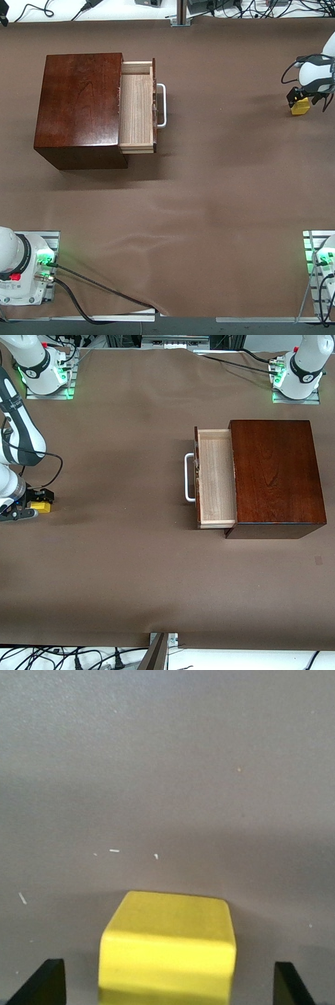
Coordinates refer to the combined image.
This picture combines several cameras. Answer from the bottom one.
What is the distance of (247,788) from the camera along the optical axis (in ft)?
0.535

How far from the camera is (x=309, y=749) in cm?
15.6

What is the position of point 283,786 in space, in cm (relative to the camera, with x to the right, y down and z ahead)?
(5.4, -2.4, 16.1)

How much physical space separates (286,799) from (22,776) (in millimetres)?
125

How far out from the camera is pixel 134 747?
0.543 feet

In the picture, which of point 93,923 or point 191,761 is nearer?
point 191,761

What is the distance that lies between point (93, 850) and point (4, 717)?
0.073 m

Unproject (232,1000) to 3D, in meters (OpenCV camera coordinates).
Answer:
(0.034, 0.087, 0.185)

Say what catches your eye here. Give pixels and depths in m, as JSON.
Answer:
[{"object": "yellow block", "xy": [167, 977], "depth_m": 0.130}]

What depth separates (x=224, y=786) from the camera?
164 millimetres

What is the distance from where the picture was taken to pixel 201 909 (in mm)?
159

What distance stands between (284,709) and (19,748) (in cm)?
12.3

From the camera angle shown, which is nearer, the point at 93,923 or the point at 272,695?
the point at 272,695

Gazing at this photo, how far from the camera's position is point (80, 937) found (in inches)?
7.37

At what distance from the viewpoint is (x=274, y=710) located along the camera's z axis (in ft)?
0.509

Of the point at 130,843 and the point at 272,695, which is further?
the point at 130,843

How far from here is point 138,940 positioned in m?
0.130

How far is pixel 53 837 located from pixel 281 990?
0.124m
